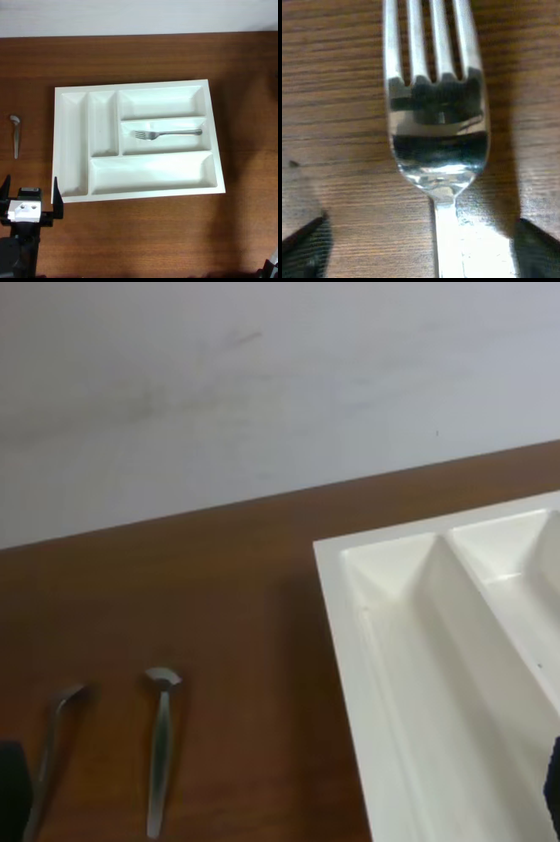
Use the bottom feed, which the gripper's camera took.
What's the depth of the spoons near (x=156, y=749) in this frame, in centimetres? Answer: In this image, the depth of the spoons near (x=156, y=749) is roughly 33.5 cm.
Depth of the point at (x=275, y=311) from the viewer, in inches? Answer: From the lens, the point at (x=275, y=311) is about 21.2 in away.
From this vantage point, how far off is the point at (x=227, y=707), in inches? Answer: Relative to the camera, the point at (x=227, y=707) sits at a depth of 13.9 in.
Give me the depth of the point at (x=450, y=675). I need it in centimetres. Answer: The z-distance from the camera to the point at (x=450, y=675) is 34.1 cm.
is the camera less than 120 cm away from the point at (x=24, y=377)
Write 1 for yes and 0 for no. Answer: 1
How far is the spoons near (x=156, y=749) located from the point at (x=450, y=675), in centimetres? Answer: Measured point to point, the spoons near (x=156, y=749) and the point at (x=450, y=675) are 18.8 cm apart.
